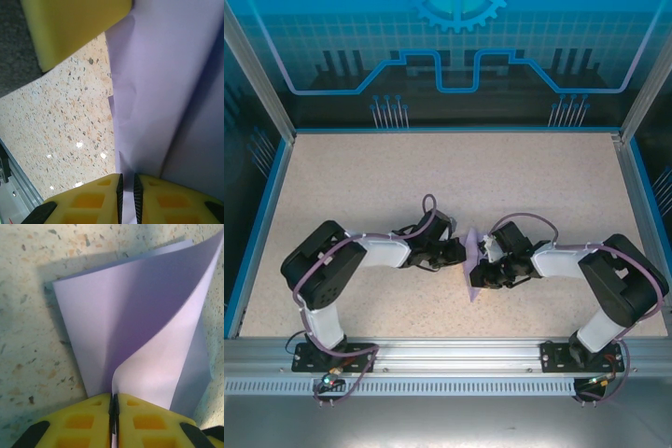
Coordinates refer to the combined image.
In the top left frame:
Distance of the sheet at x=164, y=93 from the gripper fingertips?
0.050 m in a straight line.
